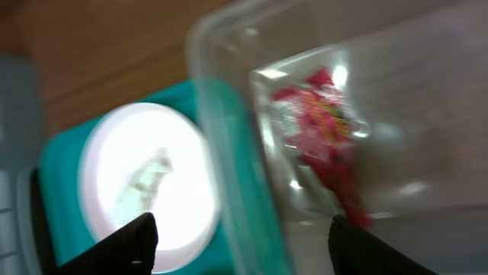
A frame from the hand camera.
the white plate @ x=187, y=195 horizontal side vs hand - Left.
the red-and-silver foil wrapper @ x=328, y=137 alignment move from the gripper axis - Right 0.078 m / down 0.024 m.
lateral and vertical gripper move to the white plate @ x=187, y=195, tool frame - Left 0.061 m / down 0.100 m.
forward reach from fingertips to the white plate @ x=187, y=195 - 0.147 m.
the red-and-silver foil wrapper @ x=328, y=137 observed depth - 0.226 m.
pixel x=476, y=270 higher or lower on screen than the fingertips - Lower.
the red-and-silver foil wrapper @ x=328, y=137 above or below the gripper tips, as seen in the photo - Above.
